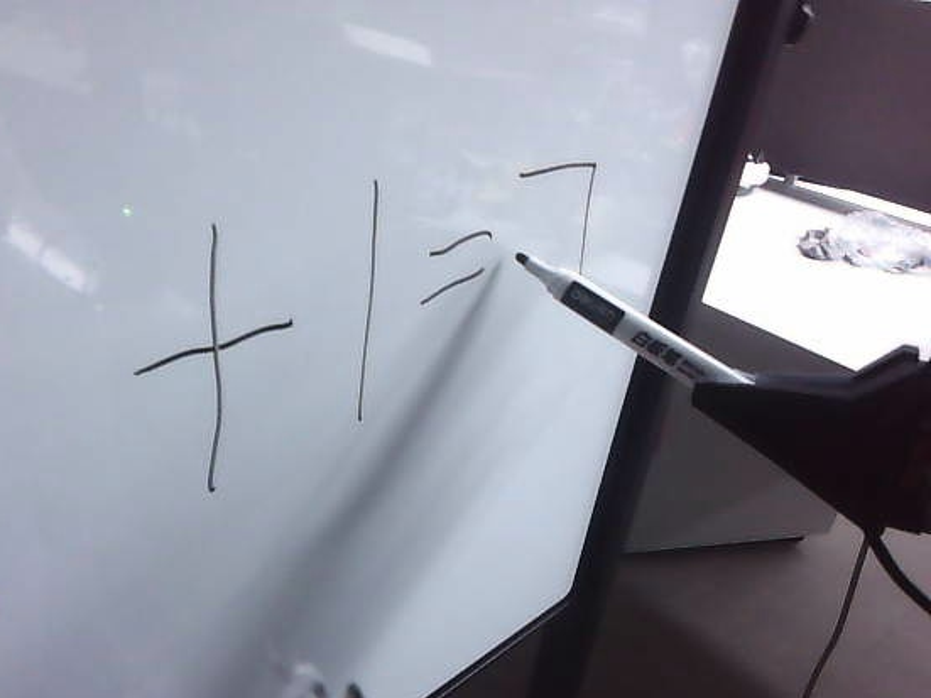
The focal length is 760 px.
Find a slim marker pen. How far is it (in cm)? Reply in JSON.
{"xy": [658, 345], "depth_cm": 33.4}
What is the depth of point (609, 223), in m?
0.42
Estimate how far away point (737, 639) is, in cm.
151.3
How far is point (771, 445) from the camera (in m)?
0.31
